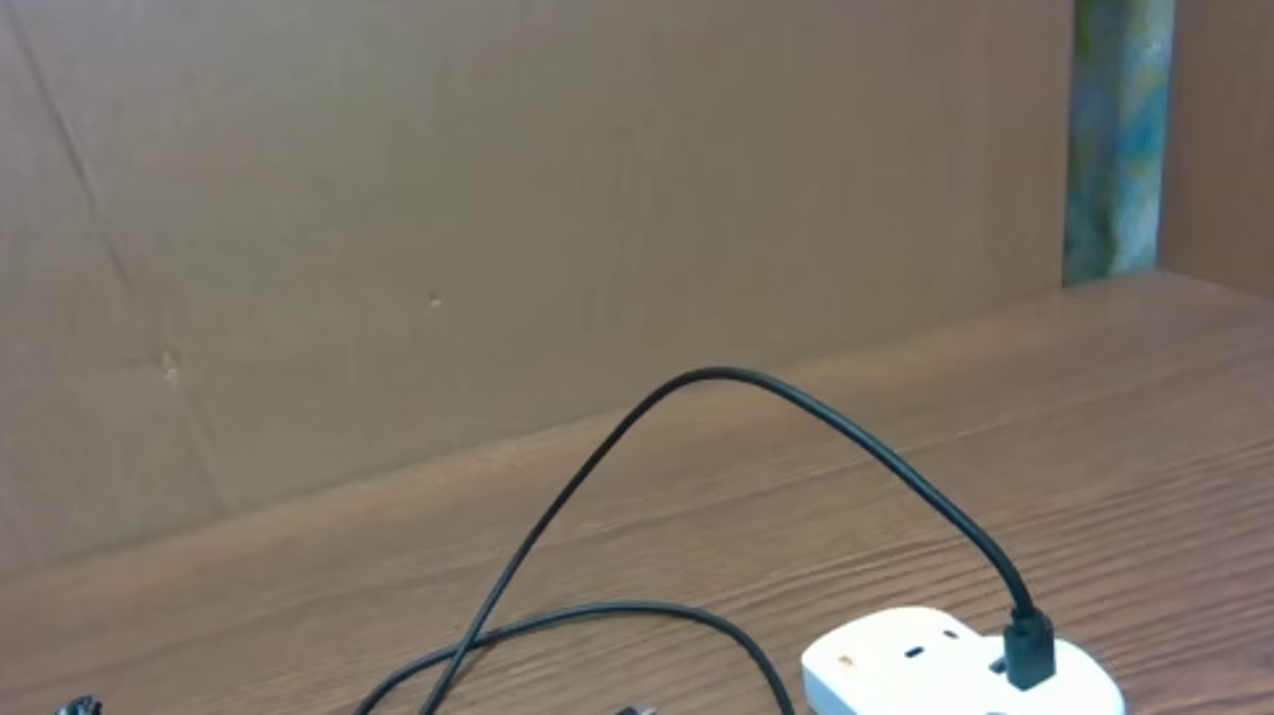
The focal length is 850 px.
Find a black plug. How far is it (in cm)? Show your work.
Location: (1026, 637)
Edges: (1030, 611), (1030, 687)
Apparent size = 687 - 611 = 76 px
Physical size ≈ 2.4 cm
Depth = focal length * physical size / apparent size = 850 * 2.4 / 76 = 26.8 cm
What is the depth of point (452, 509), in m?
0.56
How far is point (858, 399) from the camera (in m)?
0.57
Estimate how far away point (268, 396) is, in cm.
60.3
